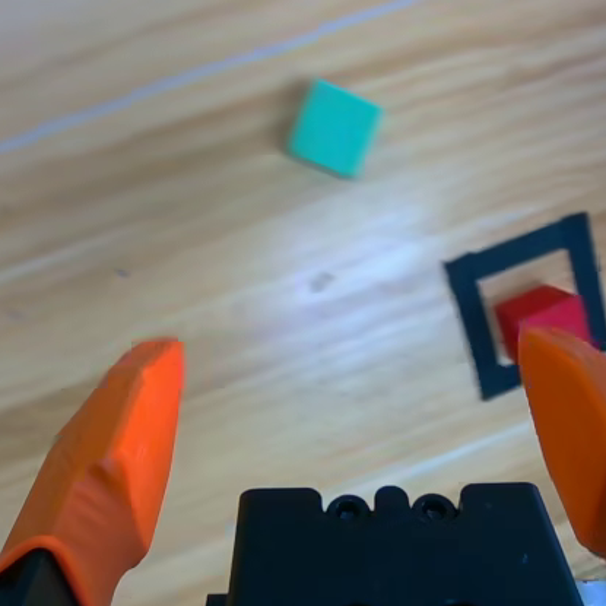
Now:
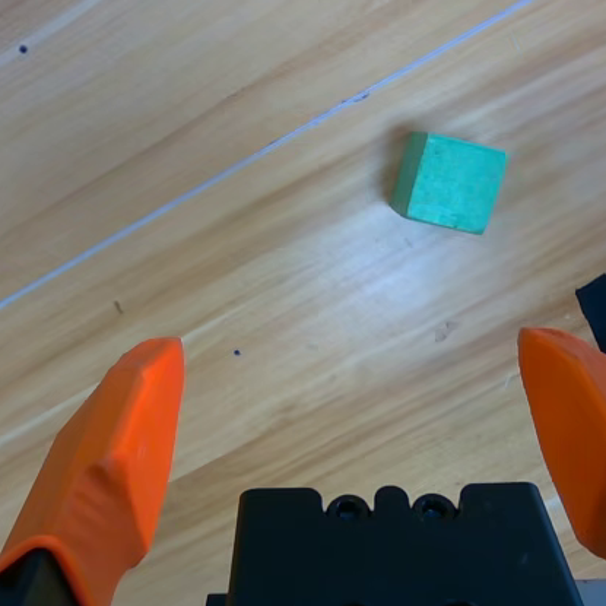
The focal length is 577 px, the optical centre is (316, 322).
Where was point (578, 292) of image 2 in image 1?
[448, 266]
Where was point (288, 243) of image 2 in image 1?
[184, 173]
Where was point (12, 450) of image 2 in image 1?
out of view
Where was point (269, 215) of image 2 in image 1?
[170, 143]
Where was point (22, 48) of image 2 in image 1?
out of view
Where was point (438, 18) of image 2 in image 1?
out of view
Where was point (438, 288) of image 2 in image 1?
[318, 240]
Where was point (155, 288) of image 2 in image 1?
[51, 195]
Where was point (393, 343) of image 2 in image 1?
[271, 287]
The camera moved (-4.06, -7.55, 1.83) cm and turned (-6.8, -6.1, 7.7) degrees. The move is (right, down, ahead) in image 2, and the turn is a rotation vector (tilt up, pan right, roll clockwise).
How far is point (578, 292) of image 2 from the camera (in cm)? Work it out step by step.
Match in image 1: (448, 266)
Lens distortion: small
With the camera's turn undone = (448, 266) rotated by (6.8, 6.1, -7.7) degrees = (504, 171)
Shift in y = 171 - 292 = -121 px
Pixels from centre = 171 - 322 = -151 px
Depth = (focal length * move down - pixels from centre * move ahead) / shift = (577 * (-7.55) - (-151) * 1.83) / (-121) = (-4356.35 - (-276.33)) / (-121) = -4080.02 / (-121) = 33.7 cm
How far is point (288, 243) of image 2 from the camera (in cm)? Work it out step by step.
Match in image 1: (184, 173)
Lens distortion: small
With the camera's turn undone = (184, 173) rotated by (6.8, 6.1, -7.7) degrees = (220, 117)
Shift in y = 117 - 243 = -126 px
Pixels from centre = 117 - 322 = -205 px
Depth = (focal length * move down - pixels from centre * move ahead) / shift = (577 * (-7.55) - (-205) * 1.83) / (-126) = (-4356.35 - (-375.15)) / (-126) = -3981.2 / (-126) = 31.6 cm
